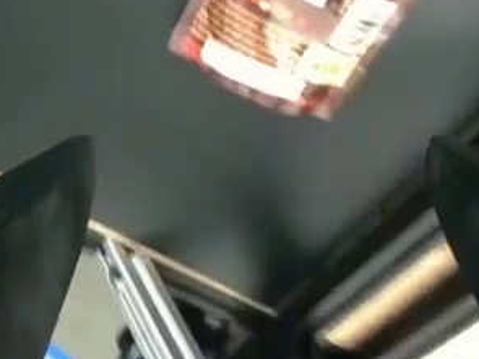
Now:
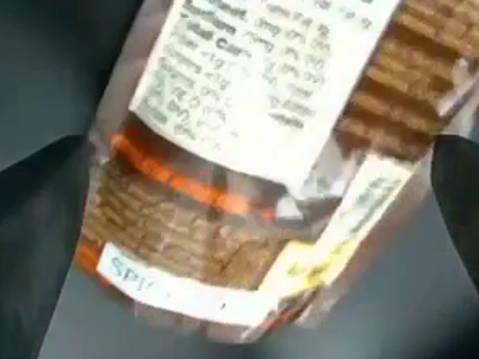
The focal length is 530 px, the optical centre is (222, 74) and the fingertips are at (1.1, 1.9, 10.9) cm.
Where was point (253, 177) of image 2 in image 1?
out of view
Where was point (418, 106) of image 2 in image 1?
out of view
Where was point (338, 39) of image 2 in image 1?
out of view
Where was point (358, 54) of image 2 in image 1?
out of view
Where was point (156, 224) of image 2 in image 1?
[236, 23]
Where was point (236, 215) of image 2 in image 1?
[283, 20]
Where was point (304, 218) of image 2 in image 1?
[325, 30]
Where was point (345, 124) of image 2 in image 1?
out of view
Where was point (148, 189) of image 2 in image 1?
out of view
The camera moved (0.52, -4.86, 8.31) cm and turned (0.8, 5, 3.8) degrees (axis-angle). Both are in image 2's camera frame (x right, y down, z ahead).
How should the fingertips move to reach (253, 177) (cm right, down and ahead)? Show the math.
Same point in image 1: out of view, so can't triangulate
Depth ≈ 10.6 cm
Right of the camera = (x − centre x) × depth / focal length = (253 − 222) × 10.6 / 530 = 0.6 cm
Down from the camera = (y − centre y) × depth / focal length = (177 − 74) × 10.6 / 530 = 2.1 cm
From the fingertips = (right, down, depth) − fingertips = (0.6, 2.1, 10.6) − (1.1, 1.9, 10.9) = (-0.5, 0.2, -0.3) cm
Between the fingers? yes
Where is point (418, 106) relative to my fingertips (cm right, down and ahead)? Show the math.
Same point in image 1: out of view, so can't triangulate
Depth ≈ 10.2 cm
Right of the camera = (x − centre x) × depth / focal length = (418 − 222) × 10.2 / 530 = 3.8 cm
Down from the camera = (y − centre y) × depth / focal length = (106 − 74) × 10.2 / 530 = 0.6 cm
From the fingertips = (right, down, depth) − fingertips = (3.8, 0.6, 10.2) − (1.1, 1.9, 10.9) = (2.7, -1.3, -0.7) cm
Between the fingers? maybe
